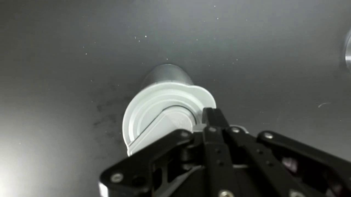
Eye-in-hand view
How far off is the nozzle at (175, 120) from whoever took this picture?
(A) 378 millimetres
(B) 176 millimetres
B
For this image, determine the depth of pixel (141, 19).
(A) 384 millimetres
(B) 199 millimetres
A
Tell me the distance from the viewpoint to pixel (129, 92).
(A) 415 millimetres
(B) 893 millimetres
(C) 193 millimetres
A
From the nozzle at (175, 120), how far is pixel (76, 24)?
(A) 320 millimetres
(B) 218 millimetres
A
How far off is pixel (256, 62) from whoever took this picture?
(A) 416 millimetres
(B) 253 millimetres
A
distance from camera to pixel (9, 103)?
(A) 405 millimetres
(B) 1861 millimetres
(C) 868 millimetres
A
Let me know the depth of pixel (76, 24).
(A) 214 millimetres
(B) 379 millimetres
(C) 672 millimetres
B
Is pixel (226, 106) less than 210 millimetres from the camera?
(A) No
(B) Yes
A
